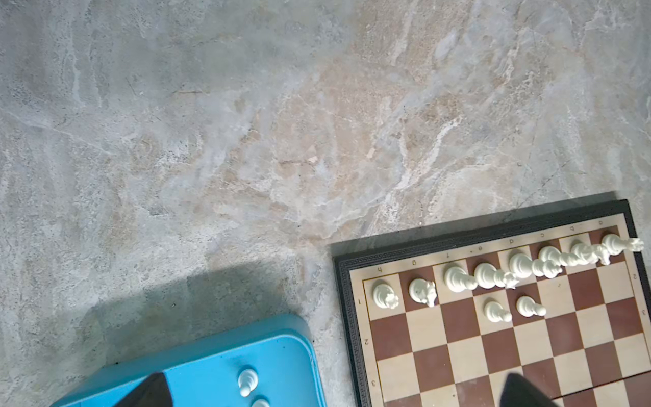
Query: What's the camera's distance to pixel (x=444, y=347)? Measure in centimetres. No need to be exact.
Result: about 29 centimetres
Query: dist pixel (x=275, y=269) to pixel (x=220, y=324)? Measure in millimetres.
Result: about 62 millimetres
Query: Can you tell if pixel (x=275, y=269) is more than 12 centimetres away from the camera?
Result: yes
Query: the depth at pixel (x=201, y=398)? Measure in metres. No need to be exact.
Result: about 0.29 metres
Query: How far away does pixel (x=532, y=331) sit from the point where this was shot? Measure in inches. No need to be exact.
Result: about 12 inches
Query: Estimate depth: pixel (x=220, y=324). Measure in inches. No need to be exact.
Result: about 12 inches
